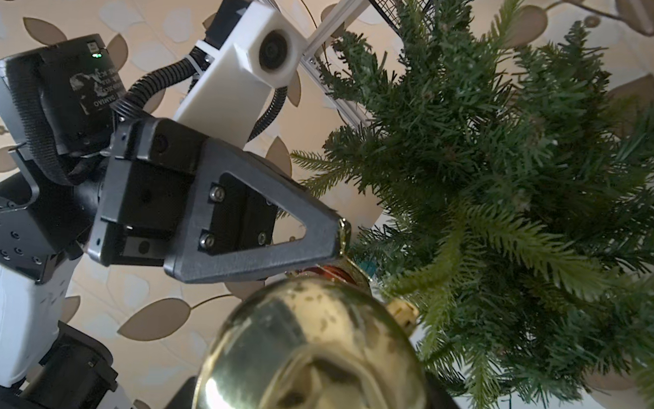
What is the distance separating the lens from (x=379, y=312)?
85 mm

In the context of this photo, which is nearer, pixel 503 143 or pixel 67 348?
pixel 503 143

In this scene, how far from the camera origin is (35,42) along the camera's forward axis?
64.7 centimetres

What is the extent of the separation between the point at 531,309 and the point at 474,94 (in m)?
0.139

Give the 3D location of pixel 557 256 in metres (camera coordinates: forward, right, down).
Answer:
(0.165, 0.105, 0.022)

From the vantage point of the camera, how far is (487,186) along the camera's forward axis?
0.696 ft

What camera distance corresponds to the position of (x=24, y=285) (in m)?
0.249

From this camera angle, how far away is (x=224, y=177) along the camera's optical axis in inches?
7.26

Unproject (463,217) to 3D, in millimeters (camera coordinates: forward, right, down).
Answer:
(224, 86, 8)

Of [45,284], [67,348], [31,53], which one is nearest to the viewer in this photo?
[31,53]

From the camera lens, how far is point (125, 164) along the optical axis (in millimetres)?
171

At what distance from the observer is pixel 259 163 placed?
0.620ft

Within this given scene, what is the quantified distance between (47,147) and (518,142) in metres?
0.278

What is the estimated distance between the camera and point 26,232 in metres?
0.221

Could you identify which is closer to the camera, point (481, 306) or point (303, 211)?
point (303, 211)

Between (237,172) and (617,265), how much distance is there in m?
0.244

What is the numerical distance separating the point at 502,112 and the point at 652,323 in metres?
0.123

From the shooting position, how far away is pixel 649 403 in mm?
191

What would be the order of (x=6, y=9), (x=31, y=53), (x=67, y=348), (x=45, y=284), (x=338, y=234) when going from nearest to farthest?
(x=338, y=234) → (x=31, y=53) → (x=45, y=284) → (x=67, y=348) → (x=6, y=9)

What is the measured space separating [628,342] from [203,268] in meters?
0.225

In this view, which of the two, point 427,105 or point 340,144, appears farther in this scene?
point 340,144

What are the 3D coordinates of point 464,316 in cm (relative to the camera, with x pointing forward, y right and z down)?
(22.4, 8.7, 6.7)

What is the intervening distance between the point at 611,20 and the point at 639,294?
385 millimetres
